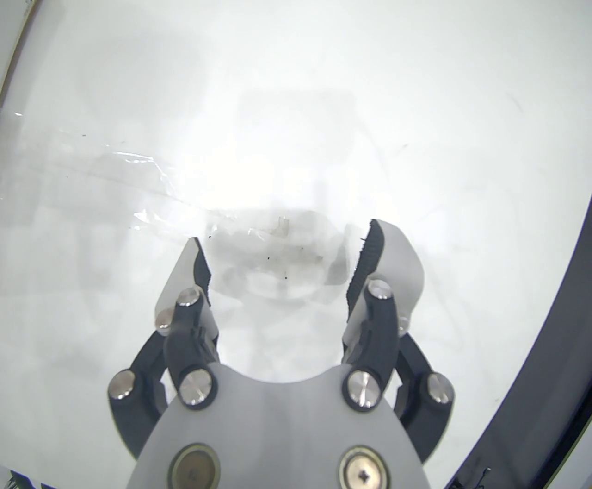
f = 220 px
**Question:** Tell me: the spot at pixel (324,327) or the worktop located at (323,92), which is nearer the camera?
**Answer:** worktop located at (323,92)

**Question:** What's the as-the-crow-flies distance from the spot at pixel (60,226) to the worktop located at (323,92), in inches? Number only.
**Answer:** 7

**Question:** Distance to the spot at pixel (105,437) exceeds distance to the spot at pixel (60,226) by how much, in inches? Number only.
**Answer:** 1

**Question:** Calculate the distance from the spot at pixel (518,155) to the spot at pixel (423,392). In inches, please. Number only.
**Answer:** 7

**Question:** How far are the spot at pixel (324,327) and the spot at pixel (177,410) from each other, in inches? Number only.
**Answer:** 4

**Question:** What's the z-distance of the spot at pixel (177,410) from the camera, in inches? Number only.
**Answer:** 2

